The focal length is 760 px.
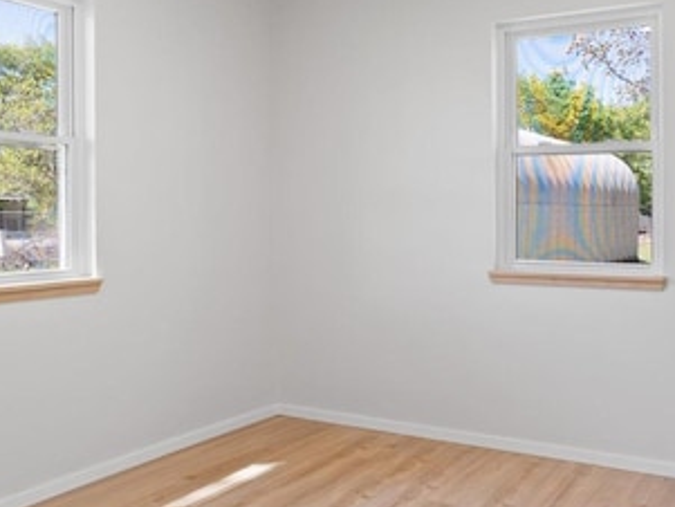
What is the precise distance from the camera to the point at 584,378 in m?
3.48

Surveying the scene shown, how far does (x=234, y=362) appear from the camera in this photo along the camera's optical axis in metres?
4.28

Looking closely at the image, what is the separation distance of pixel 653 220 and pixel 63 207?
8.67 ft

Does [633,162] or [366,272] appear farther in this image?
[366,272]

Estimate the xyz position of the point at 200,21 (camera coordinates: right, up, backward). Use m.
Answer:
(-0.69, 1.20, -3.99)

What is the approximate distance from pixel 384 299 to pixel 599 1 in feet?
6.13

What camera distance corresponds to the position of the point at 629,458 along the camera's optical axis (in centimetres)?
337

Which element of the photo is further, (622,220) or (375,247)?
(375,247)

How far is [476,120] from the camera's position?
3750 mm

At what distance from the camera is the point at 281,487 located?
3348 mm

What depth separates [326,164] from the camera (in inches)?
170

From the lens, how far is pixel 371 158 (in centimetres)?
413

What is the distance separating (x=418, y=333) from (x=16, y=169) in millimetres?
2028

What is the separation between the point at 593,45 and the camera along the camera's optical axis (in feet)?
11.5

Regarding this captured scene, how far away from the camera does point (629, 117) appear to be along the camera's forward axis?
339 centimetres

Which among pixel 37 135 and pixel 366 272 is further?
pixel 366 272

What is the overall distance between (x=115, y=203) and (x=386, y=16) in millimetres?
1684

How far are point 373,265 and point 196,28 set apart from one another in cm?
154

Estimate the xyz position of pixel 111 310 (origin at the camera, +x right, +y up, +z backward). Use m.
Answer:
(-1.00, -0.25, -3.60)

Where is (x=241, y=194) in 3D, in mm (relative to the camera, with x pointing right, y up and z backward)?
(-514, 335, -4294)

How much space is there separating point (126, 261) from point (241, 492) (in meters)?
1.18
